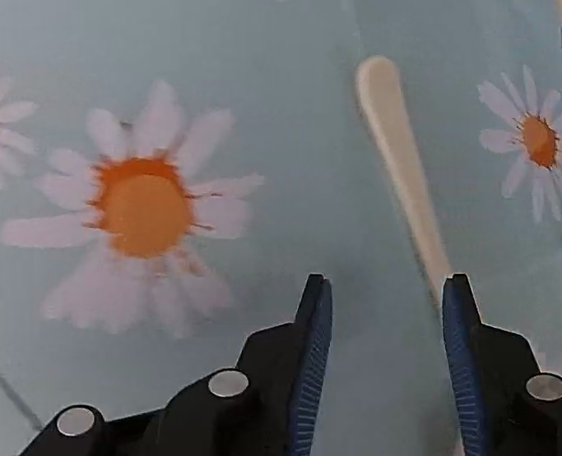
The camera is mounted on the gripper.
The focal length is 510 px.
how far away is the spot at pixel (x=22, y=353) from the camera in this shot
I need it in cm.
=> approx. 11.1 cm
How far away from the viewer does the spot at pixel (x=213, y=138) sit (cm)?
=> approx. 13.9 cm
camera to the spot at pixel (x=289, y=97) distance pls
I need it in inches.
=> approx. 5.9 in
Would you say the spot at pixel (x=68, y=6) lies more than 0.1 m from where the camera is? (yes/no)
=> yes
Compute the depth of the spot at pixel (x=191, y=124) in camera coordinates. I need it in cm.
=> approx. 13.8 cm
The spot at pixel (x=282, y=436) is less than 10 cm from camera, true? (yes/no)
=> yes
